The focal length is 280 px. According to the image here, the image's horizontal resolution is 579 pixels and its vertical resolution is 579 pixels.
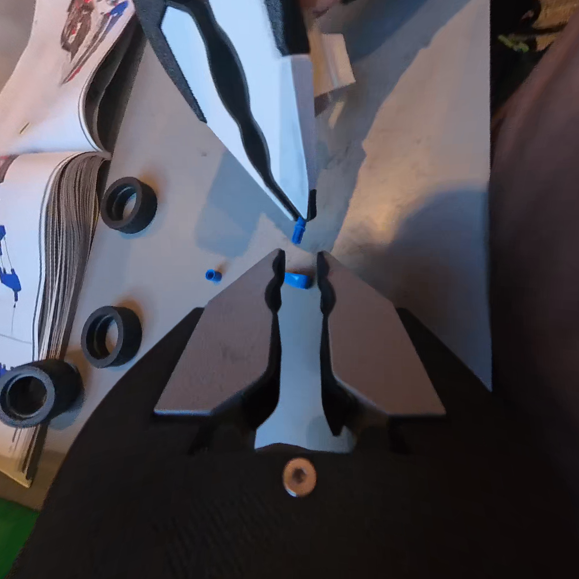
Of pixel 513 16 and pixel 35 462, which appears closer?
pixel 35 462

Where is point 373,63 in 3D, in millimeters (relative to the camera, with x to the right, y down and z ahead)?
(54, -144, 172)

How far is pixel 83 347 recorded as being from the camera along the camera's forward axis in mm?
211

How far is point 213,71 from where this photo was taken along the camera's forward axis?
4.61 inches

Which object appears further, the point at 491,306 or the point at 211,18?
the point at 491,306

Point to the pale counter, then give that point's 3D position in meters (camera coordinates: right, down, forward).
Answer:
(170, 220), at (-0.089, -0.053, 0.217)

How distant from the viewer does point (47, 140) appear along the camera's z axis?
0.255 metres

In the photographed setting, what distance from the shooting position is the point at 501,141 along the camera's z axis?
0.447 feet

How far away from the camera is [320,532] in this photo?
0.147ft

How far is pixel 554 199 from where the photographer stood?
0.096 meters

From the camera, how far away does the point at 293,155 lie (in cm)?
11.6

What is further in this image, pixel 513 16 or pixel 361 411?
pixel 513 16

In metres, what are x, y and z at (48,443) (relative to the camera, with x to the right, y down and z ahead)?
(-0.181, 0.116, 0.229)

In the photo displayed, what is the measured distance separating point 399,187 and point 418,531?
0.503ft

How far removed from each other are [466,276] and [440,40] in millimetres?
143

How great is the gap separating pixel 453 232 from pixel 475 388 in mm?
101

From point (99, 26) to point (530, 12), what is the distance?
0.933 m

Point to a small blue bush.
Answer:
(214, 276)

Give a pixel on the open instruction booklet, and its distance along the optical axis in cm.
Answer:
(13, 253), 22.9 cm

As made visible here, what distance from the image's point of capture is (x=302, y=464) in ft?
0.175
